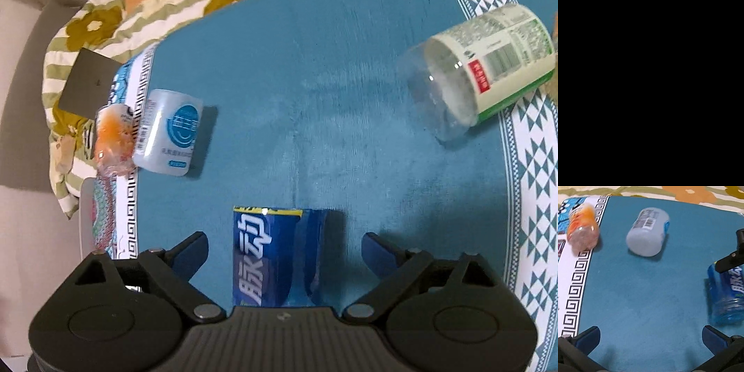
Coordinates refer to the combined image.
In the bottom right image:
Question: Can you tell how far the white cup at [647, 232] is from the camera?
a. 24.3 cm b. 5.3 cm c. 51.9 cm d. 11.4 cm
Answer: a

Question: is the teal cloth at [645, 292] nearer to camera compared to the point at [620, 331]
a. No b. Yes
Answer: a

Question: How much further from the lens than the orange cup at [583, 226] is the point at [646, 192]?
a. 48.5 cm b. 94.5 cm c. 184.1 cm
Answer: a

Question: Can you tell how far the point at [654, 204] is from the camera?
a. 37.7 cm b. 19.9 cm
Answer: a

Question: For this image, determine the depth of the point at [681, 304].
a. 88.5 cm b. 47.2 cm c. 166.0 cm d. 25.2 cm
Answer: d

